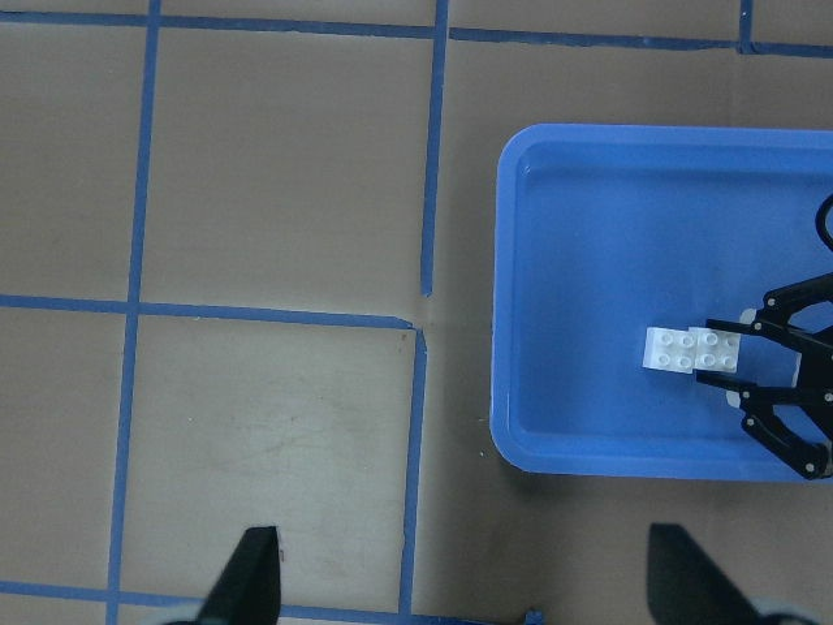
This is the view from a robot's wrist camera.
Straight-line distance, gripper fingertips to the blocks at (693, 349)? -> 14.4 inches.
